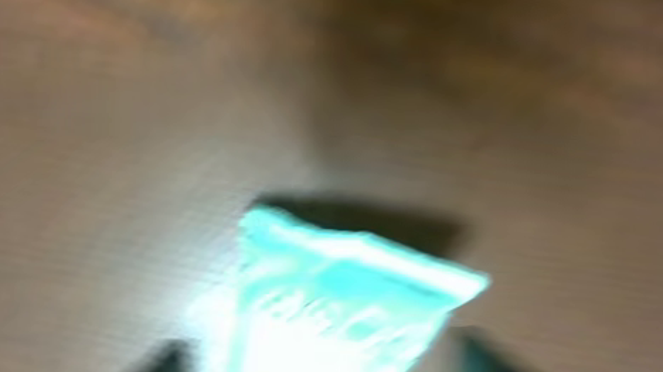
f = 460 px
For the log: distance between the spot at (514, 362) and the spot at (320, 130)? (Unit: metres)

Around 0.123 metres, point to point.

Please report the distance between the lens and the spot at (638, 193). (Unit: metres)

The spot at (638, 193) sits about 0.176 metres away.

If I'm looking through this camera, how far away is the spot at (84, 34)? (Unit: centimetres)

The depth is 16.5 centimetres.

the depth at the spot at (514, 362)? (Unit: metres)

It's 0.188 metres away.

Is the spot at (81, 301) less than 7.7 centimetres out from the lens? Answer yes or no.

No

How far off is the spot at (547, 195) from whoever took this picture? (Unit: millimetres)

Somewhere near 176 millimetres.

